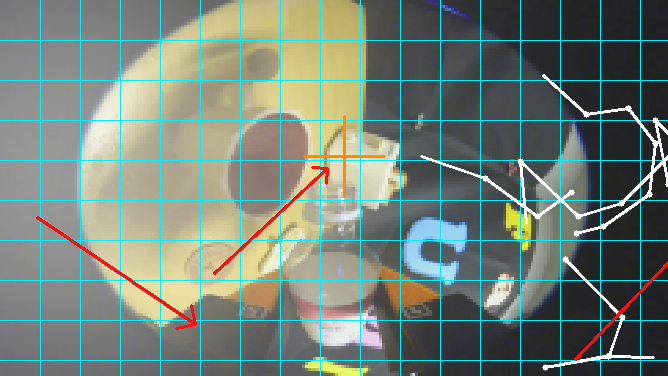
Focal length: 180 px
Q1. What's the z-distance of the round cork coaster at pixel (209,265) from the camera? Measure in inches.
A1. 7.0

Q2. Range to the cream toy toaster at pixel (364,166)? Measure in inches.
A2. 15.3

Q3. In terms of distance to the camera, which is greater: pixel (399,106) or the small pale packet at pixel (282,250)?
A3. pixel (399,106)

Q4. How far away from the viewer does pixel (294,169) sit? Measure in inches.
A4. 5.6

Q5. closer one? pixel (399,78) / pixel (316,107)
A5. pixel (316,107)

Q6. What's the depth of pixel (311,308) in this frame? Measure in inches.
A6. 3.3

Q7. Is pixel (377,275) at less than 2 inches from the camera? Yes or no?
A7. no

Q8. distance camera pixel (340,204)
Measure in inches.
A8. 3.4

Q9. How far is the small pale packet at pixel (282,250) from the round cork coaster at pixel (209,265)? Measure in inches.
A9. 7.5

